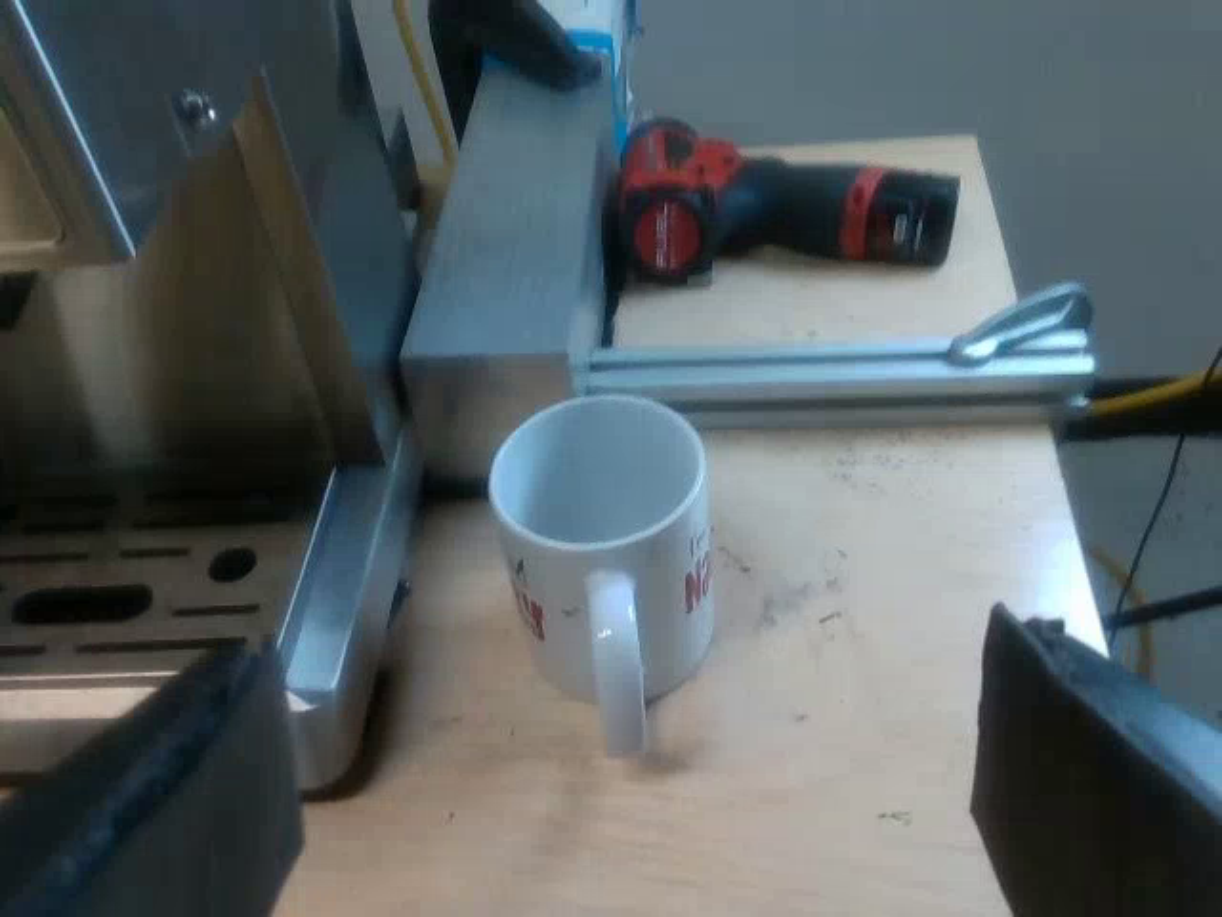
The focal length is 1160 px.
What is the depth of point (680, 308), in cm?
65.9
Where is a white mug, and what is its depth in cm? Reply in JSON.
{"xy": [602, 547], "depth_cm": 40.3}
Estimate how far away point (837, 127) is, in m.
1.341
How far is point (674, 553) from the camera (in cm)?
42.0
